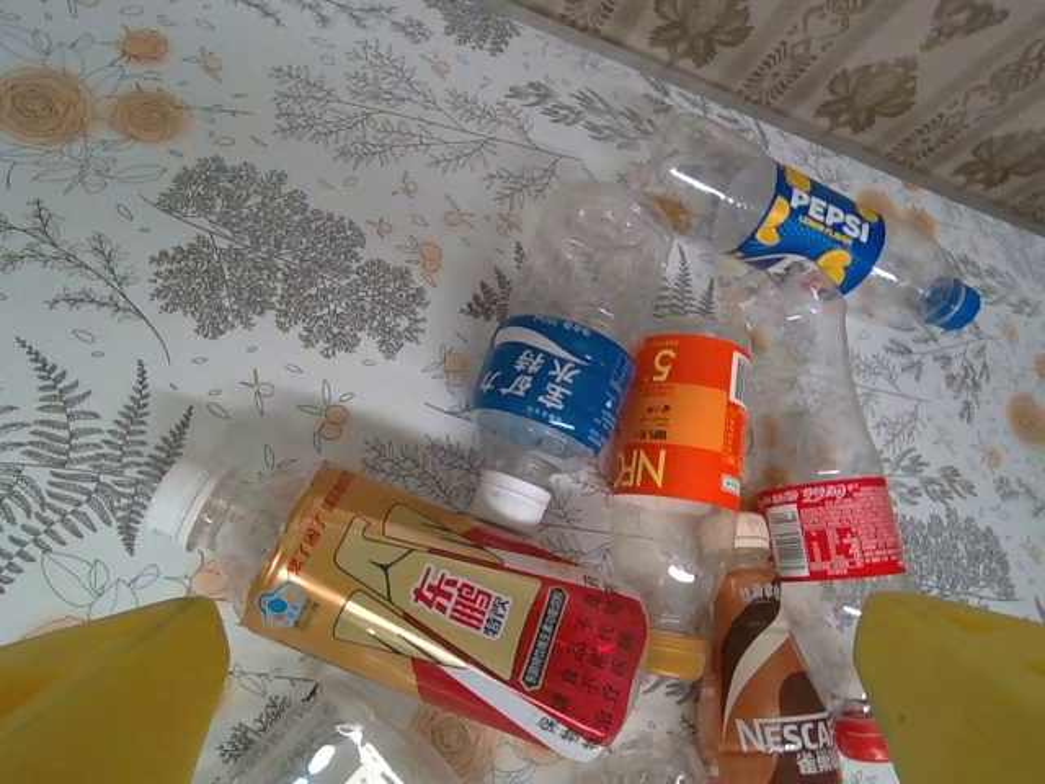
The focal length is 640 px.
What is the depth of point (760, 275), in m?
0.374
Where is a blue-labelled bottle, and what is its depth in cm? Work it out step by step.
Pixel: (557, 371)
Endpoints: (495, 332), (631, 380)
Size in pixels = sqrt((631 - 495)^2 + (380 - 332)^2) = 144 px
Physical size ≈ 6.3 cm
Depth = focal length * physical size / size in pixels = 640 * 6.3 / 144 = 28.0 cm
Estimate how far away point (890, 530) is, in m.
0.295
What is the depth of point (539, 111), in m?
0.373
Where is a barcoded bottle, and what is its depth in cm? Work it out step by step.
Pixel: (813, 482)
Endpoints: (769, 527), (889, 499)
Size in pixels = sqrt((889 - 769)^2 + (527 - 499)^2) = 123 px
Physical size ≈ 5.6 cm
Depth = focal length * physical size / size in pixels = 640 * 5.6 / 123 = 29.1 cm
